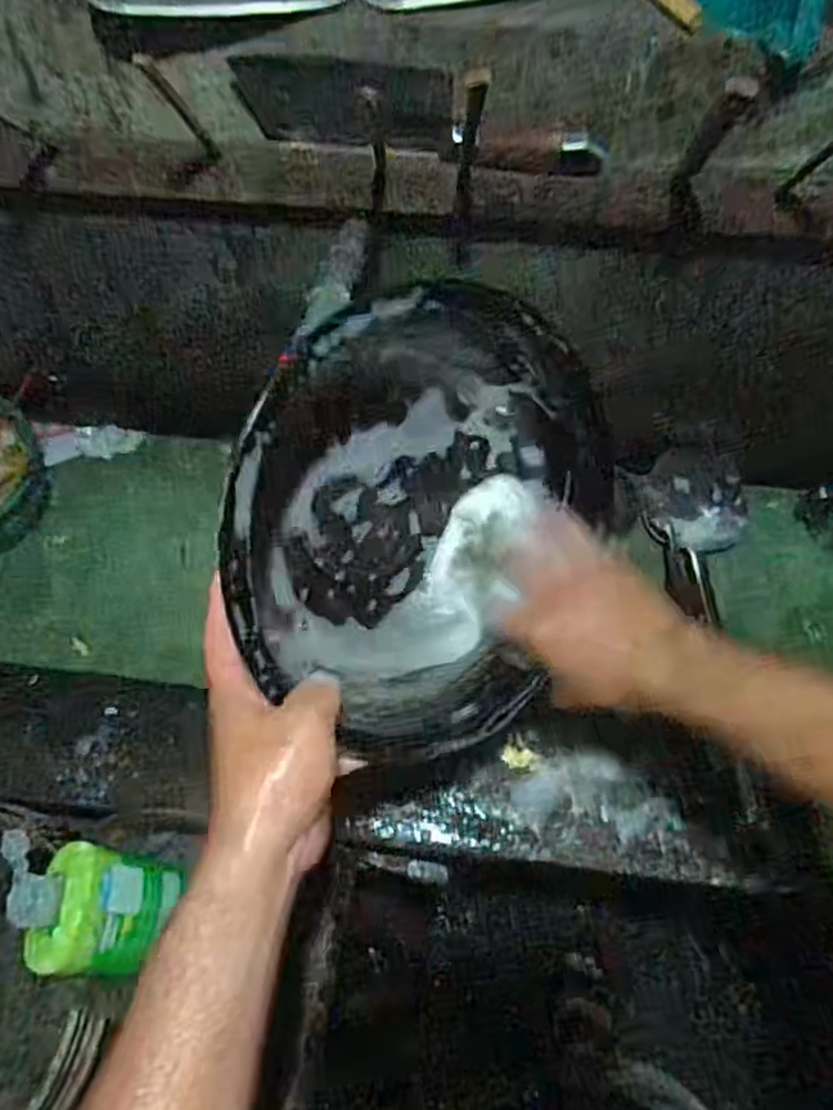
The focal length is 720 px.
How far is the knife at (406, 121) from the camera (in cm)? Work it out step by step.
Edges: (236, 94), (596, 142)
Real size across the line of sight: about 28.6 cm
Size in the image = sqrt((596 - 236)^2 + (142 - 94)^2) = 363 px
Depth = focal length * real size / size in the image = 720 * 28.6 / 363 = 56.7 cm
